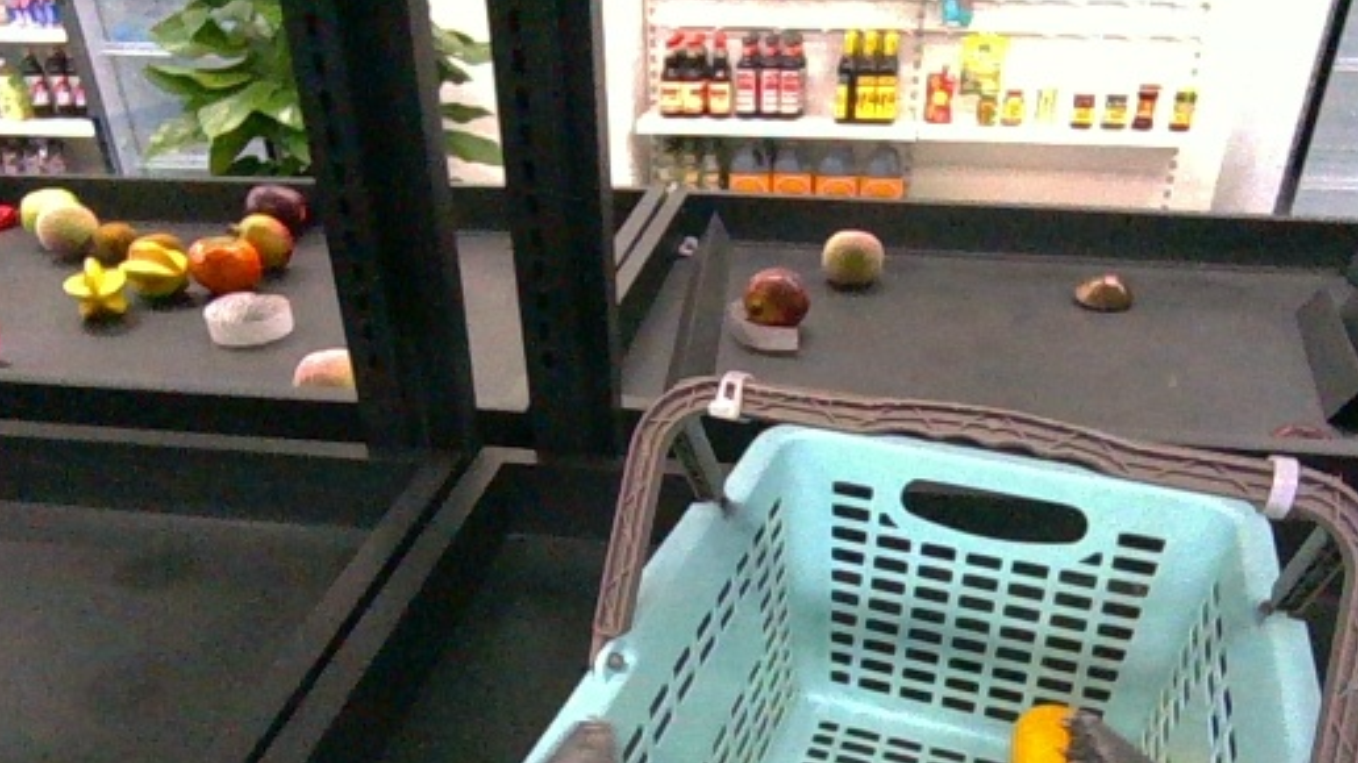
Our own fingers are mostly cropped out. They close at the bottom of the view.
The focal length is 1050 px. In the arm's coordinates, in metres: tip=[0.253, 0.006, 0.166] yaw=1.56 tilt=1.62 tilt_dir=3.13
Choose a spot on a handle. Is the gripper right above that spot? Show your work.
Handle: at (1319, 498)
Going straight down, the gripper lands: below the picture
Gap right in the picture ≈ 0.202 m
Gap up in the picture ≈ 0.249 m
Picture right, in the arm's axes = (cos(yaw), sin(yaw)) = (cos(1.56), sin(1.56)) = (0.011, 1.000)
Picture up, in the arm's axes = (-sin(yaw), cos(yaw)) = (-1.000, 0.011)
Move = gap right * picture right + gap up * picture up = 0.202 * (0.011, 1.000) + 0.249 * (-1.000, 0.011) = (-0.247, 0.205) m
New position = tip + move = (0.253, 0.006) + (-0.247, 0.205) = (0.006, 0.211) m
Distance to move = sqrt((-0.247)^2 + 0.205^2) = 0.321 m
Lined up (within 0.02 m)? 0.321 >= 0.02, so no
